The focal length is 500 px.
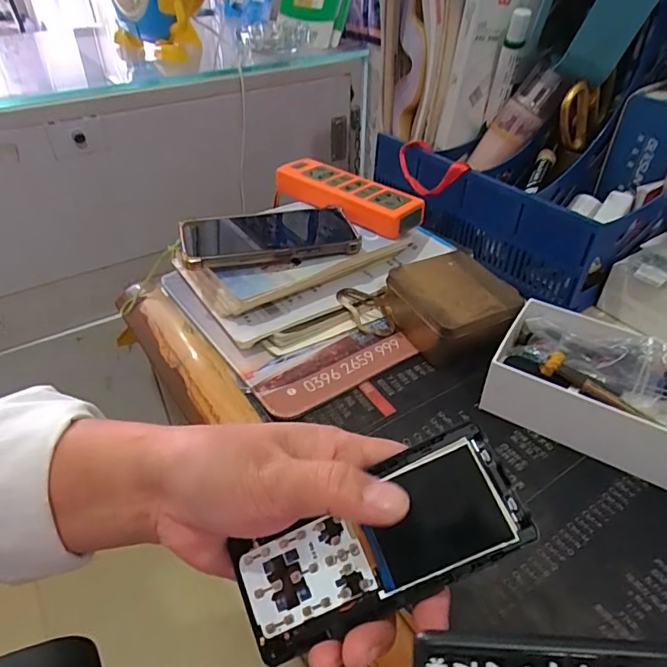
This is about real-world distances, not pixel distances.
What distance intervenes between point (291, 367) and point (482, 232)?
0.877ft

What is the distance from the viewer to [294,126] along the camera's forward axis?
0.940 m

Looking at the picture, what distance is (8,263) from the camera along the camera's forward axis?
79.8 cm

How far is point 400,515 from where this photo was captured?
0.198 meters

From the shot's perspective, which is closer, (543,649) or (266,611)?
(543,649)

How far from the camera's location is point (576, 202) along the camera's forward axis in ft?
1.753

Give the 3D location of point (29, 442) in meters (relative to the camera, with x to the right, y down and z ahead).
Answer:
(-0.157, 0.056, 0.257)

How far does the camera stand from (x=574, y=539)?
317 mm

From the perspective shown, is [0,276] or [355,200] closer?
[355,200]

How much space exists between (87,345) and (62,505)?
2.506ft

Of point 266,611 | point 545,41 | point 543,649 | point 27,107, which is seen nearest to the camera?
point 543,649

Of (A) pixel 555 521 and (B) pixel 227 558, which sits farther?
(A) pixel 555 521

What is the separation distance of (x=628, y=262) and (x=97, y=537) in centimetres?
49.0

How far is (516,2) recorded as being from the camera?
1.711 ft

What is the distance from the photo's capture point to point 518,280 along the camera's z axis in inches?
20.71

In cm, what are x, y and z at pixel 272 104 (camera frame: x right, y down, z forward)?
(-11.0, -41.5, 90.5)

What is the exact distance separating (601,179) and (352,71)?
59.0 cm

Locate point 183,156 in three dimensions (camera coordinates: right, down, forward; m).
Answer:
(-0.256, -0.302, 0.853)

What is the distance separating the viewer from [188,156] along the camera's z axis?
2.810ft

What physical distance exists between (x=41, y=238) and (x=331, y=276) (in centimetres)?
57.6

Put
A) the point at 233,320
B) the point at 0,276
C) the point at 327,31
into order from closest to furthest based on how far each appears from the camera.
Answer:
1. the point at 233,320
2. the point at 0,276
3. the point at 327,31

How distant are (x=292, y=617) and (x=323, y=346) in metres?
0.264

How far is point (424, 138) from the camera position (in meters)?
0.592
